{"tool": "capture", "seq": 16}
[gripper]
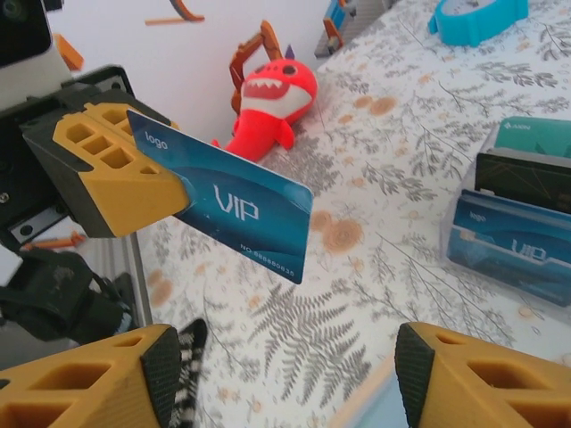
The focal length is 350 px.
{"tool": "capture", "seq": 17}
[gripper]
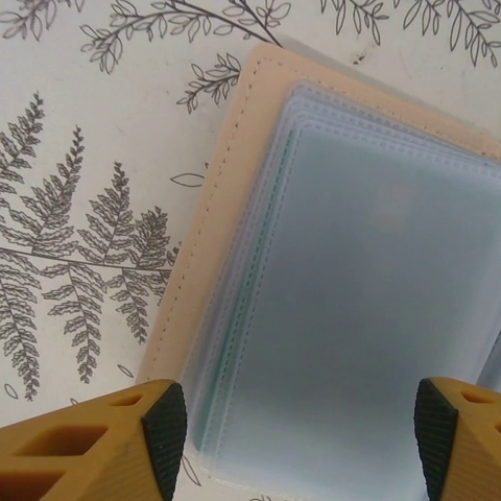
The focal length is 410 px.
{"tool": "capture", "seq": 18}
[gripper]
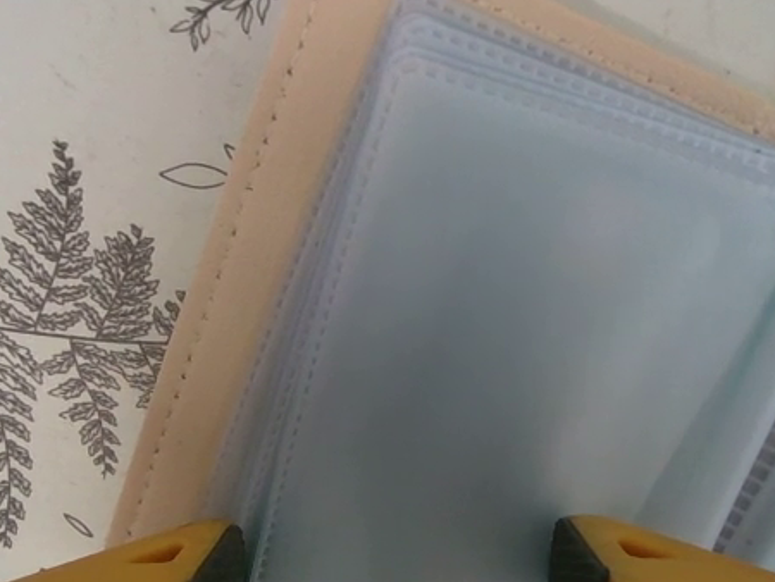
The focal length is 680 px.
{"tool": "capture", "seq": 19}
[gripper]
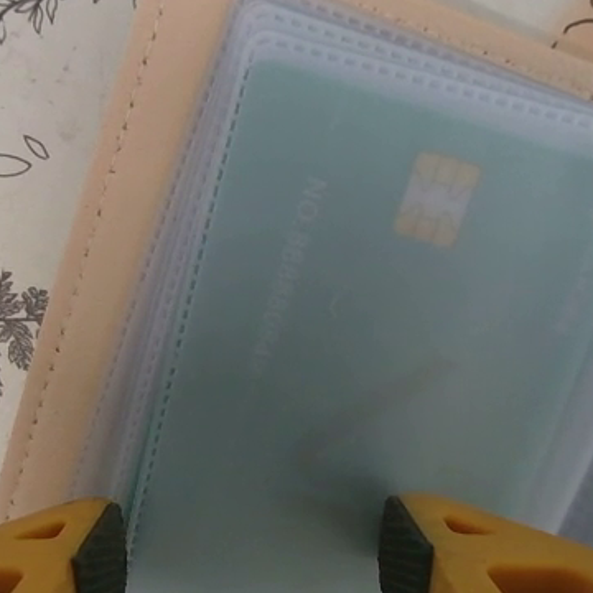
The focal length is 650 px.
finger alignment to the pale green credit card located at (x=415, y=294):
Right 0.9 in, up 1.3 in.
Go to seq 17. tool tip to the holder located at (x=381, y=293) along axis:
0.6 in.
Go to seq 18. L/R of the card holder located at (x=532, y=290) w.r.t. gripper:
Right.
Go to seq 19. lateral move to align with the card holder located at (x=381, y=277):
Right 0.7 in.
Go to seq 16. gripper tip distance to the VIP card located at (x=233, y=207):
2.4 in.
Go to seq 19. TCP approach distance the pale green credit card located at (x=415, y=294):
0.4 in.
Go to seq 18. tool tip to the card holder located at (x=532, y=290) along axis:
0.4 in.
